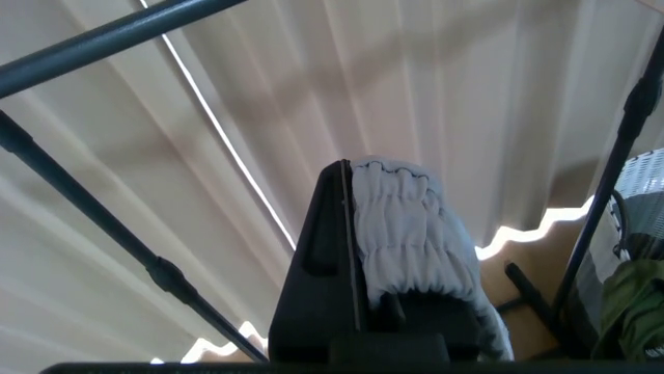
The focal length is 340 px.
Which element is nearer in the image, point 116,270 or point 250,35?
point 250,35

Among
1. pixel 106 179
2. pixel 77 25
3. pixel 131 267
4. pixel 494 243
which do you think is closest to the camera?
pixel 77 25

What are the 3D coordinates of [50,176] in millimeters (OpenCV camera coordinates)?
(-289, -10, 355)

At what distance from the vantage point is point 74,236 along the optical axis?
0.788 metres

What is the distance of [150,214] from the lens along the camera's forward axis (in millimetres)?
770

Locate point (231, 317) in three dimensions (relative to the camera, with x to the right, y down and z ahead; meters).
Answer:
(-0.354, 0.482, 1.257)

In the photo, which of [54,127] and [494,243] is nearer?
[54,127]

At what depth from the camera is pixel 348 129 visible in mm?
797

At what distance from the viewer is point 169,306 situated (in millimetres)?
1110

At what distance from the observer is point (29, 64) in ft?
0.968

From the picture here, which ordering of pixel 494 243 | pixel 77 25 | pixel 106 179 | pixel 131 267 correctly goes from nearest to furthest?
pixel 77 25, pixel 106 179, pixel 131 267, pixel 494 243

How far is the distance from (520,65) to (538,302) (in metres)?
0.757

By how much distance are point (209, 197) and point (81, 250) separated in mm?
345

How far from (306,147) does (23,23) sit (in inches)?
20.59

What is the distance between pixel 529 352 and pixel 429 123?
0.770 m

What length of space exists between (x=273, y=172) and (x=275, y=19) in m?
0.340

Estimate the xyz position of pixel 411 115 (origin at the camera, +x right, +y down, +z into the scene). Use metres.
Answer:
(0.189, -0.160, 0.783)

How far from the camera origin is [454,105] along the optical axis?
2.717 ft

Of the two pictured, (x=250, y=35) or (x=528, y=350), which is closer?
(x=250, y=35)

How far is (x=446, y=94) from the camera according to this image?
2.629ft

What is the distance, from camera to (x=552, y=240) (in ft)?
4.063

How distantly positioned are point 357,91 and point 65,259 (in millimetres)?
851

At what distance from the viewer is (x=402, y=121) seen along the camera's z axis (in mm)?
797
